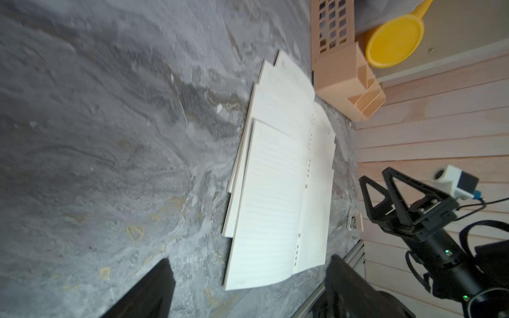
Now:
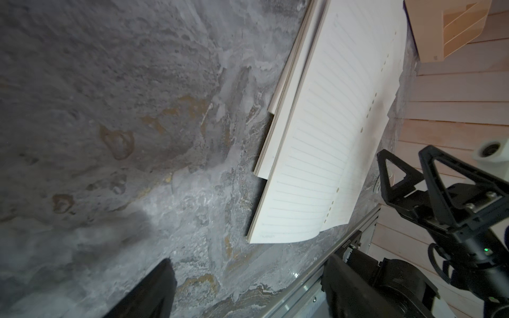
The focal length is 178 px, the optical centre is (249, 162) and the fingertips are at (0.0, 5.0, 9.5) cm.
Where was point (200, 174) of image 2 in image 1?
[183, 242]
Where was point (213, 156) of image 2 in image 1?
[191, 228]
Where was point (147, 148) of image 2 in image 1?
[151, 232]
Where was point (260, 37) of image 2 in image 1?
[215, 153]
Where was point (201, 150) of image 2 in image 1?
[183, 226]
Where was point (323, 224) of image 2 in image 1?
[294, 267]
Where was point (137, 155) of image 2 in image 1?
[145, 237]
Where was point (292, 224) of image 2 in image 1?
[262, 269]
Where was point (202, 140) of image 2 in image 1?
[184, 220]
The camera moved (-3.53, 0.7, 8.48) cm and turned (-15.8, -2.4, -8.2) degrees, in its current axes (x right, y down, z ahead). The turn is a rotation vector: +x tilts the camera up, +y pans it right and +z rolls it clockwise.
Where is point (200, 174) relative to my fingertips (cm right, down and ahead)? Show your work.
Match in image 1: (183, 242)
Lens distortion: small, but non-square pixels can throw off triangulation
Estimated depth ≈ 12.1 cm
Right of the camera = (x - centre x) × depth / focal length = (200 - 249) × 12.1 / 178 = -3.3 cm
Down from the camera = (y - centre y) × depth / focal length = (174 - 162) × 12.1 / 178 = 0.8 cm
From the fingertips = (right, down, depth) - fingertips = (-3.3, 0.8, 12.1) - (0.0, 5.0, 9.5) = (-3.3, -4.2, 2.6) cm
Between the fingers? no
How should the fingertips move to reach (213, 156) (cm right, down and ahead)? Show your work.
Match in image 1: (191, 228)
Lens distortion: small
Corrected for the turn = (191, 228) rotated by (15.8, 2.4, 8.2) degrees = (197, 168)
Parallax in x = 197 - 213 = -16 px
Pixels from centre = 197 - 249 = -52 px
Depth = (focal length × move right - pixels from centre × move ahead) / parallax = (178 × (-3.53) - (-52) × 8.48) / (-16) = (-628.34 - (-440.96)) / (-16) = -187.38 / (-16) = 11.7 cm
Right of the camera = (x - centre x) × depth / focal length = (213 - 249) × 11.7 / 178 = -2.4 cm
Down from the camera = (y - centre y) × depth / focal length = (156 - 162) × 11.7 / 178 = -0.4 cm
From the fingertips = (right, down, depth) - fingertips = (-2.4, -0.4, 11.7) - (0.0, 5.0, 9.5) = (-2.4, -5.4, 2.2) cm
Between the fingers? no
